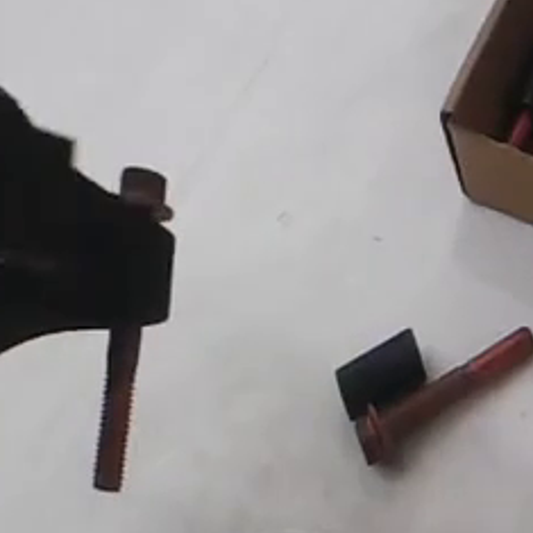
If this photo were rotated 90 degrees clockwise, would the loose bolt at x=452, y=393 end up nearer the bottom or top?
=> bottom
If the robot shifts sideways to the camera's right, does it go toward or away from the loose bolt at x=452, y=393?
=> toward
